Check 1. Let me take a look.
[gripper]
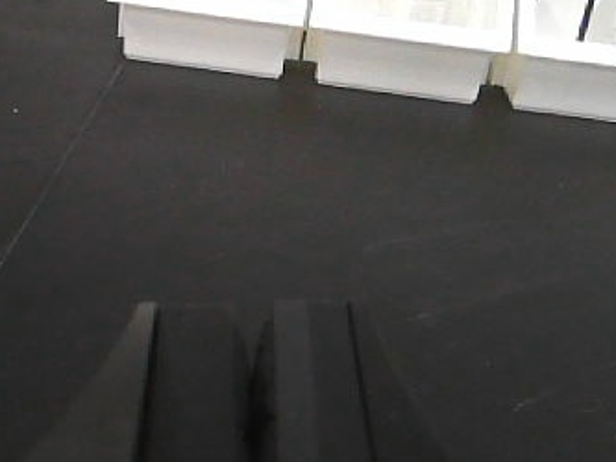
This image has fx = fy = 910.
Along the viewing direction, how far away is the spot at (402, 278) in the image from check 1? roughly 50.2cm
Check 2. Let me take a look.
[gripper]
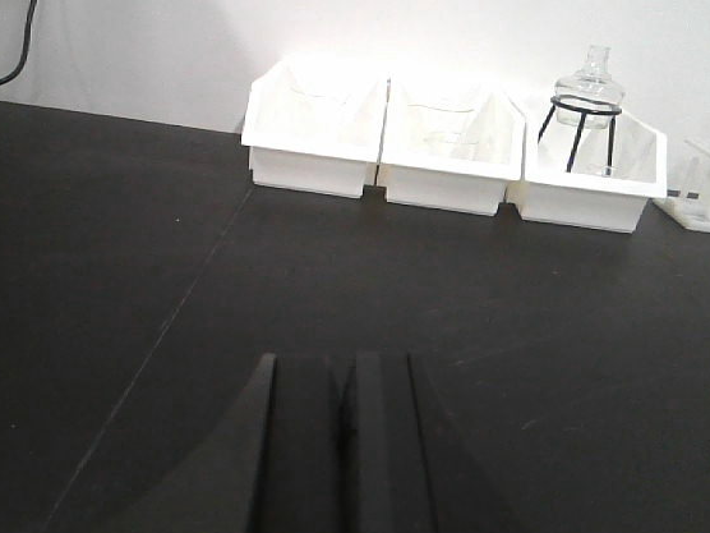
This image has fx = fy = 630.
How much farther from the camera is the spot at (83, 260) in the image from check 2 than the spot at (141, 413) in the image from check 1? 44.2cm
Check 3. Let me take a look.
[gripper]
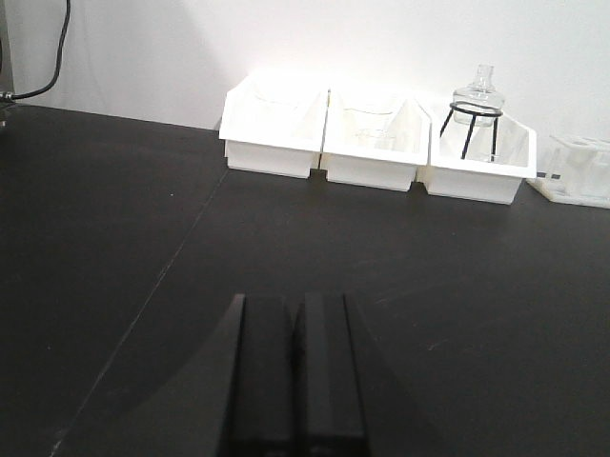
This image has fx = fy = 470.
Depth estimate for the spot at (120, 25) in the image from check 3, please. roughly 86.9cm
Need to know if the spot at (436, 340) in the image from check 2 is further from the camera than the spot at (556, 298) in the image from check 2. no
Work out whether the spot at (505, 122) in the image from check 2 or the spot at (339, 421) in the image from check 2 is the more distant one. the spot at (505, 122) in the image from check 2
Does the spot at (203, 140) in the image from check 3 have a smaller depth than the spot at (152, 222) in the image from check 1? no
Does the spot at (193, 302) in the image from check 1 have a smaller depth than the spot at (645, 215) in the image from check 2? yes
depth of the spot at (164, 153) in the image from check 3 roughly 77.5cm
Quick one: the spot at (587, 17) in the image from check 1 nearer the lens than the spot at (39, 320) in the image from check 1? no
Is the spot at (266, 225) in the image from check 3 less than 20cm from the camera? no
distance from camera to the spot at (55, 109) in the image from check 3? roughly 94.1cm
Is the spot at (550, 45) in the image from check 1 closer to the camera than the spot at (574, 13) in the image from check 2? yes
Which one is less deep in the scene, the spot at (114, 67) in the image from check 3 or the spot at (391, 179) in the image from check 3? the spot at (391, 179) in the image from check 3
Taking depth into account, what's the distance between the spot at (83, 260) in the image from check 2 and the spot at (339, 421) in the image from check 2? roughly 49.5cm
